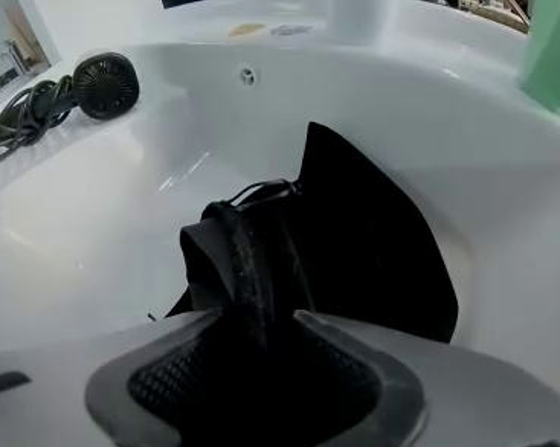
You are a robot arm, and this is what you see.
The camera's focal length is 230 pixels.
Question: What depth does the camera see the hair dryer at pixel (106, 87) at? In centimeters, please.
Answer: around 17.4 cm

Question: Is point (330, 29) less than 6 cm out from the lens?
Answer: no

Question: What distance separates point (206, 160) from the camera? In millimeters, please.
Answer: around 285 mm

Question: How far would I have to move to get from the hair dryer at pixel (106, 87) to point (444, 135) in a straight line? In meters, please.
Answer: around 0.305 m

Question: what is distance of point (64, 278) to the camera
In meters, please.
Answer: around 0.185 m

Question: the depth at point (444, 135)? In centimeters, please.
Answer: around 13.2 cm

